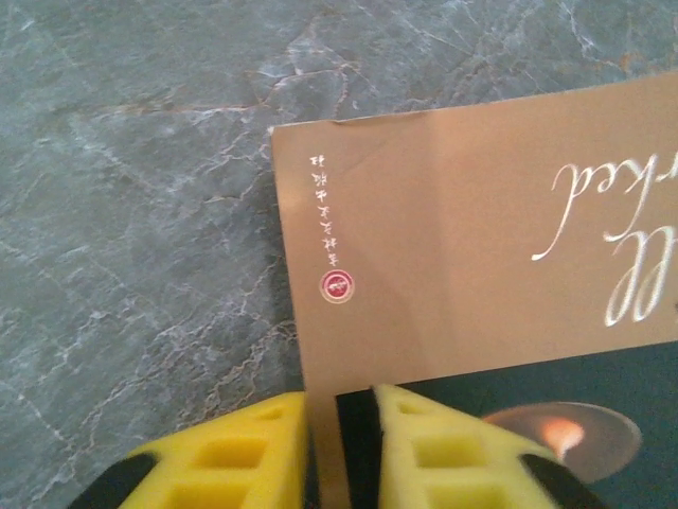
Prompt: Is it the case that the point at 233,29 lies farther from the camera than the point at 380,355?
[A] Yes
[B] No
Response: [A]

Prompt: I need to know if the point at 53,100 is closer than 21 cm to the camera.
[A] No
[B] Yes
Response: [B]

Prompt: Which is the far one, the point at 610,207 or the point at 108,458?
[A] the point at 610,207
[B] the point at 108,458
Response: [A]

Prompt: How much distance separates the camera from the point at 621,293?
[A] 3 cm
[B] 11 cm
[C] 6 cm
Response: [B]

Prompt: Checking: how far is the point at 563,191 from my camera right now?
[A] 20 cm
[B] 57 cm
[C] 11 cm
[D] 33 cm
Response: [C]

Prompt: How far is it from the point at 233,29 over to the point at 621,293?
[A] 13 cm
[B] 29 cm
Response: [A]

